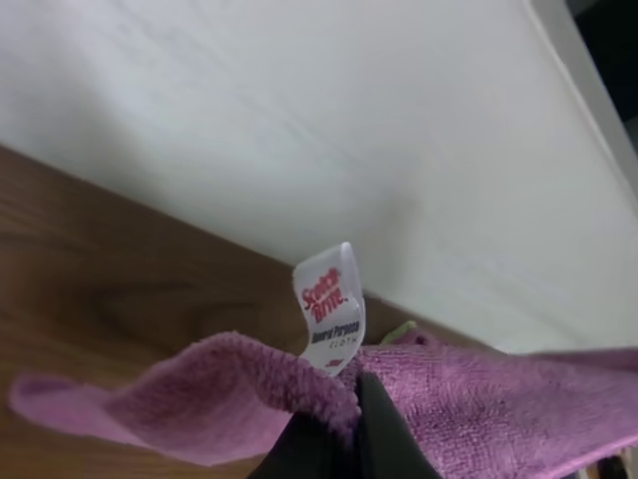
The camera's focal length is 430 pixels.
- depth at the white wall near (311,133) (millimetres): 413
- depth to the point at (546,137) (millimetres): 435
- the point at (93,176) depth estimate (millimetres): 417
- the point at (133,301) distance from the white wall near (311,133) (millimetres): 221
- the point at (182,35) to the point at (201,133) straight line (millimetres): 94
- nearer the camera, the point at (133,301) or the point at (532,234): point at (133,301)
